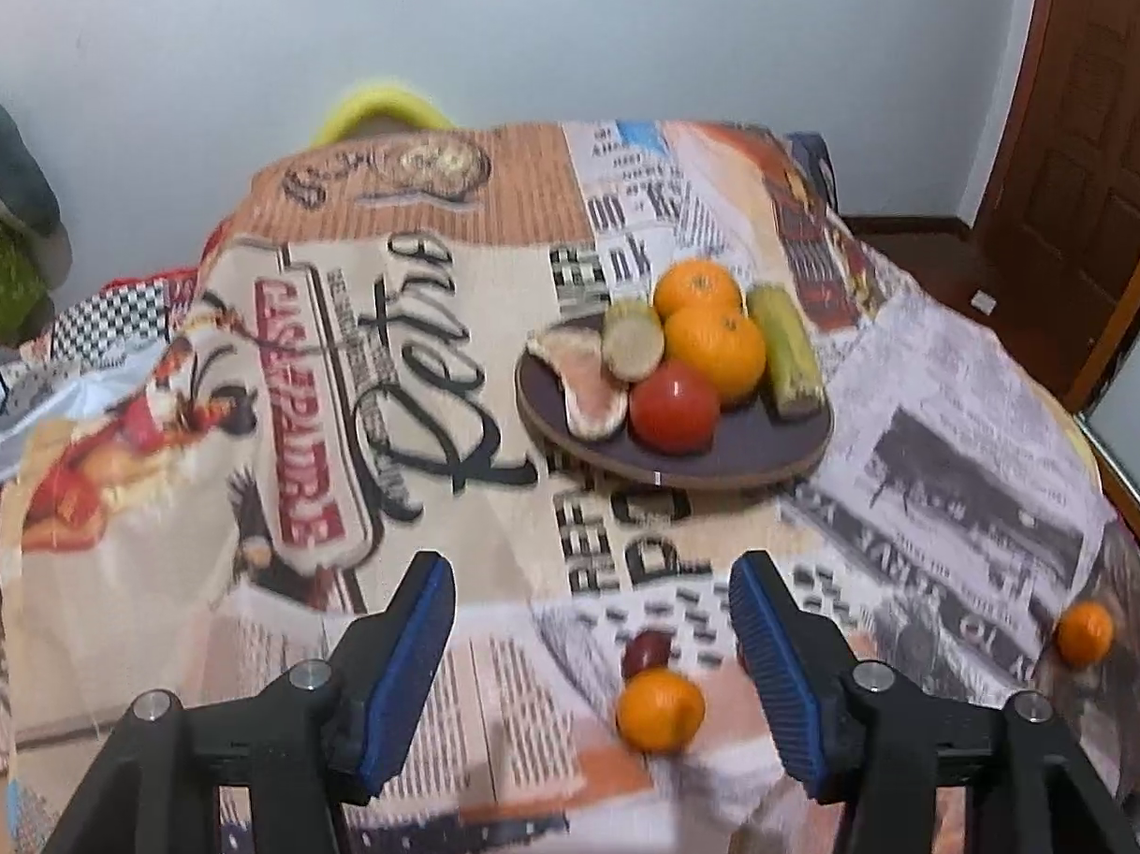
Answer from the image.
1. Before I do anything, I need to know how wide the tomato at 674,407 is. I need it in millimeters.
Maybe 48 millimeters.
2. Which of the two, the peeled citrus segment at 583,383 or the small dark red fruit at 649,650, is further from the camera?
the peeled citrus segment
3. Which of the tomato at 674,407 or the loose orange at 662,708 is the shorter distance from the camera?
I'd say the loose orange.
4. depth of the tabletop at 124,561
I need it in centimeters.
21.6 centimeters, roughly.
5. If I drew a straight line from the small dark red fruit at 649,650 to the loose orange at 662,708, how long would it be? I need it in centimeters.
Around 3.4 centimeters, point to point.
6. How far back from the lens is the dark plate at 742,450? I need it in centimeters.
Around 31.4 centimeters.
